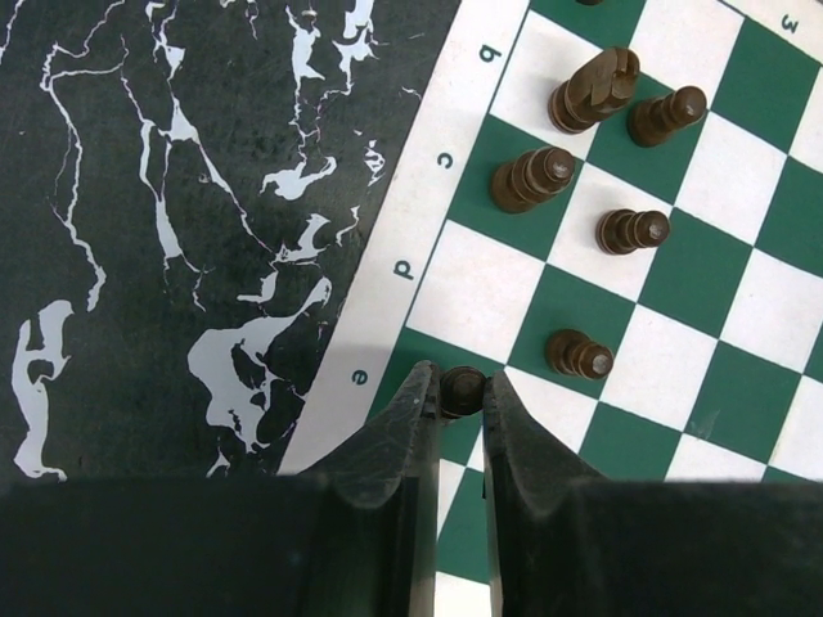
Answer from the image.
Q1. How far do the arm's fingertips sit from the board near <812, 328>?
A: 14.9 centimetres
B: 28.2 centimetres
C: 53.3 centimetres
A1. A

Q2. How far do the arm's fingertips sit from the dark pawn near <660, 115>?
A: 20.6 centimetres
B: 5.4 centimetres
C: 10.6 centimetres
D: 40.3 centimetres
A2. C

